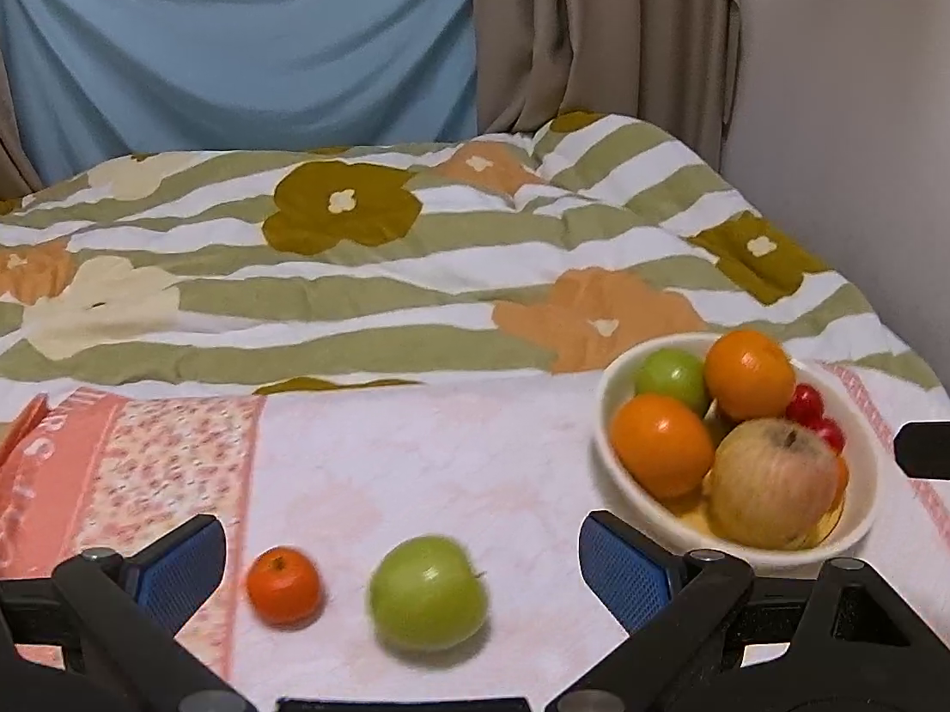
So that the arms' paths don't cross, which object should the left-hand arm in the image handle, the green apple or the small tangerine @ [284, 587]?
the small tangerine

If this photo were mirrored by mistake, on which side of the green apple would the small tangerine @ [284, 587] appear, left or right?
right

